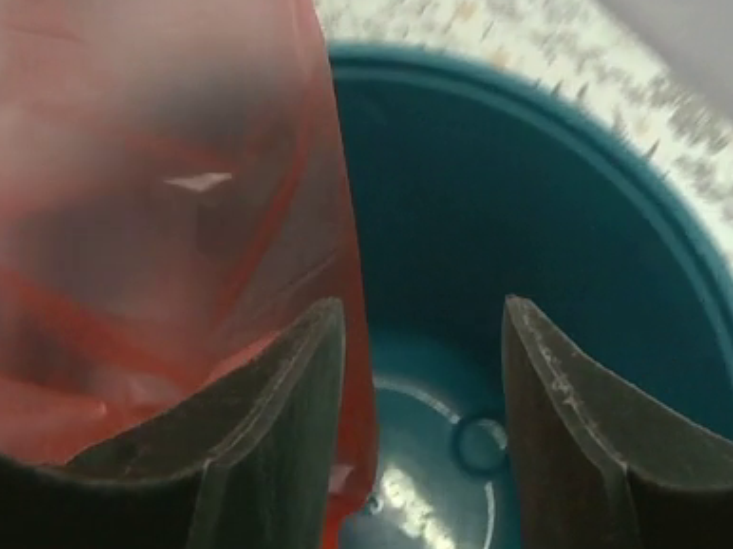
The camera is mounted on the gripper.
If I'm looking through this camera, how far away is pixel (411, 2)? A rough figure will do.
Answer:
61 centimetres
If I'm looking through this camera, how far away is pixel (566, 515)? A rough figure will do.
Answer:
8 centimetres
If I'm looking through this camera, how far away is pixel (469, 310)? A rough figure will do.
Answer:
39 centimetres
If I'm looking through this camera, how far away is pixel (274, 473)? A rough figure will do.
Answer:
9 centimetres
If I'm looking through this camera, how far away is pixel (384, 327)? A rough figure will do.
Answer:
45 centimetres
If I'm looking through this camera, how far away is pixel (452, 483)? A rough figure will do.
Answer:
46 centimetres
